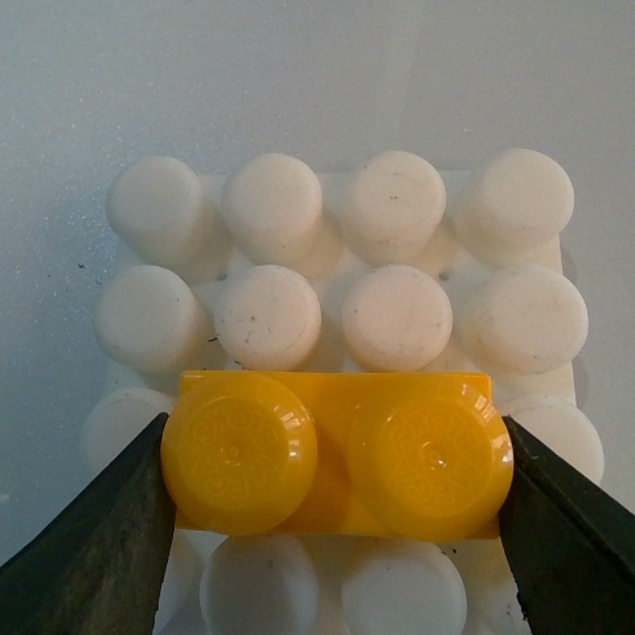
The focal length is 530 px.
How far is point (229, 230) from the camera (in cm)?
13.0
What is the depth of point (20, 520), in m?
0.139
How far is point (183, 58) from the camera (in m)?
0.166
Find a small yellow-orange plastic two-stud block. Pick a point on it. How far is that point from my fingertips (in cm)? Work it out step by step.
Where the fingertips would meet: at (330, 436), depth ≈ 10.2 cm
Small yellow-orange plastic two-stud block: at (273, 453), depth ≈ 8.1 cm
Forward = object depth - fingertip depth = 8.1 - 10.2 = -2.1 cm
Right of the fingertips ≈ -1.1 cm
Down from the fingertips ≈ -0.2 cm
Total distance = sqrt(forward^2 + right^2 + down^2) = sqrt((-2.1)^2 + (-1.1)^2 + (-0.2)^2) = 2.4 cm
